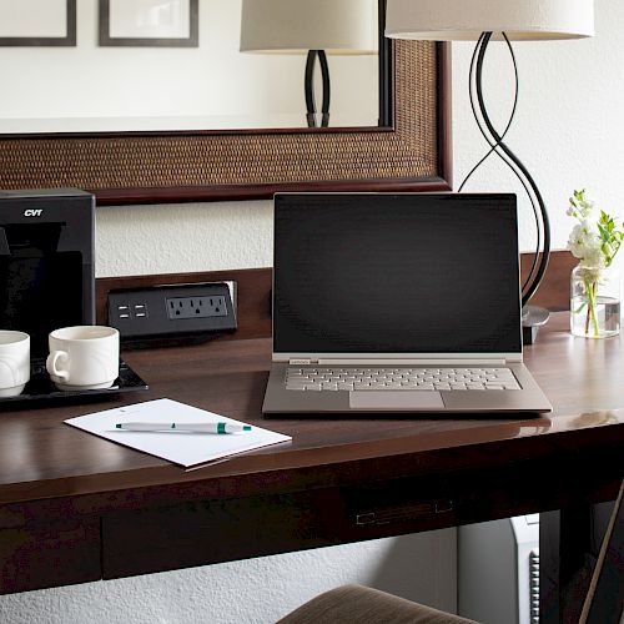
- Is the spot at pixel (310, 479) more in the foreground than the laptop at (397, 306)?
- yes
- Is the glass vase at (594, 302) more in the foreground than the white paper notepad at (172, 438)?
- no
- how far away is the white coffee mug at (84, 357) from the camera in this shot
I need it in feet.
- 6.8 feet
